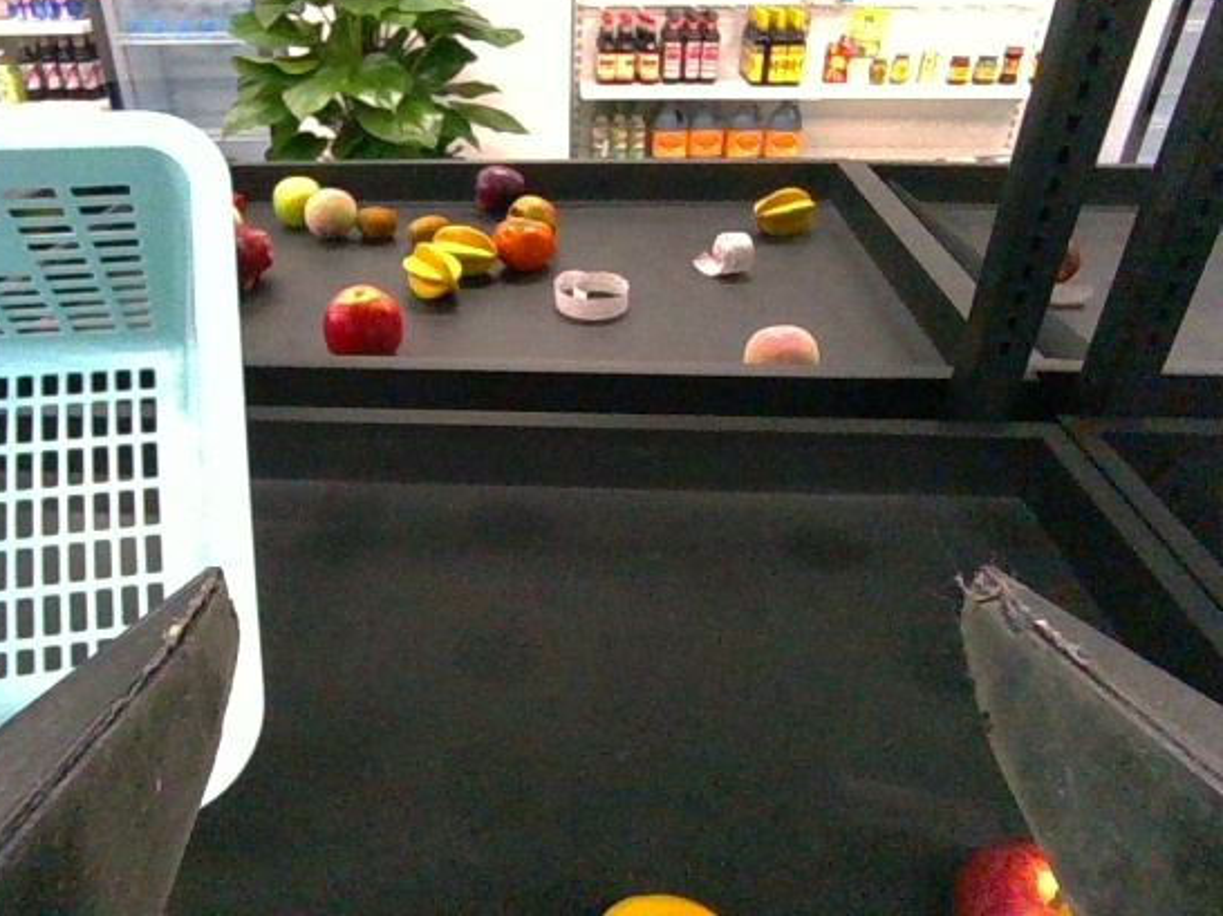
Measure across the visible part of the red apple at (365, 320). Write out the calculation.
Real size ~ 9.0 cm
Edges: (323, 320), (402, 320)
Size in the image = 402 - 323 = 79 px
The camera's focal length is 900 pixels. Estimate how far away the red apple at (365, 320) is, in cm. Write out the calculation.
Distance = focal length * real size / size in the image = 900 * 9.0 / 79 = 102.5 cm
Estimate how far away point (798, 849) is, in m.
0.53
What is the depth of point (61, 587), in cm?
47.9
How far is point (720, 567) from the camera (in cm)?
73.6
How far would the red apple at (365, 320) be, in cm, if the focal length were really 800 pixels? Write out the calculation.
Distance = focal length * real size / size in the image = 800 * 9.0 / 79 = 91.1 cm
